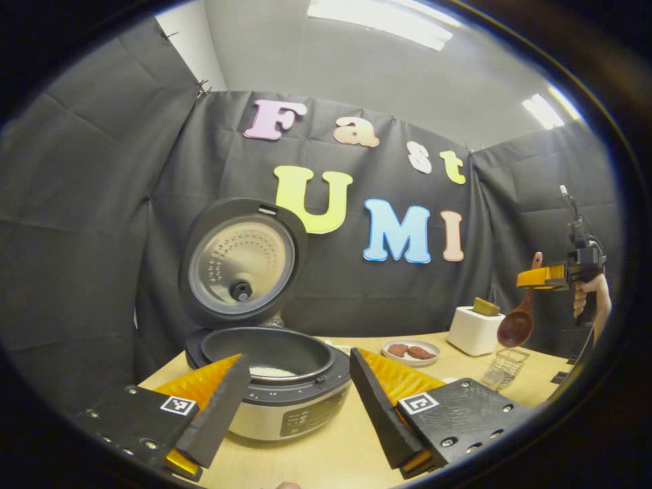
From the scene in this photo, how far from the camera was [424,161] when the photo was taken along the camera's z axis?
1.11 m

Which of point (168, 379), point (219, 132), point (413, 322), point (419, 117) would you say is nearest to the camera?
point (168, 379)

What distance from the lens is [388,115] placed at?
1.10m

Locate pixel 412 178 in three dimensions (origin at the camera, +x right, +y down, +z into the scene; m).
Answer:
(0.481, -0.400, 1.068)

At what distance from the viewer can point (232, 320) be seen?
36.7 cm

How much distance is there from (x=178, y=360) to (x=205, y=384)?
18.47 inches

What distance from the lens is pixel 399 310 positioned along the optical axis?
989mm

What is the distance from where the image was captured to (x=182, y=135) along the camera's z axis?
2.465ft

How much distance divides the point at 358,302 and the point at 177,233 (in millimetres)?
834

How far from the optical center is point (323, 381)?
239 millimetres

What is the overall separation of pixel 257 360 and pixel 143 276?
0.62 m

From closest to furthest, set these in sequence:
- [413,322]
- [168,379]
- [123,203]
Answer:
[168,379] < [123,203] < [413,322]

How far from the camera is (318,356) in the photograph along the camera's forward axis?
352 millimetres

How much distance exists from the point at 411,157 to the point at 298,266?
104.2 centimetres

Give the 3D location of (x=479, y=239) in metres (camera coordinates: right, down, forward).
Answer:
(1.032, -0.043, 1.177)

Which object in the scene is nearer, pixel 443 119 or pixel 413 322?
pixel 413 322

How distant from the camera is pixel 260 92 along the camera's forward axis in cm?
94.3

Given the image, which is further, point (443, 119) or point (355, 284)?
point (443, 119)

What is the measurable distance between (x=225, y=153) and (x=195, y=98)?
1.907 ft

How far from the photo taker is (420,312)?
1.02m

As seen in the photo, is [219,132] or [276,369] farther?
[219,132]

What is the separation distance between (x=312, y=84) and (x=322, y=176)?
89.4cm

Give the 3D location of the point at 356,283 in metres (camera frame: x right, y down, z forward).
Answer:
(0.139, 0.195, 0.939)
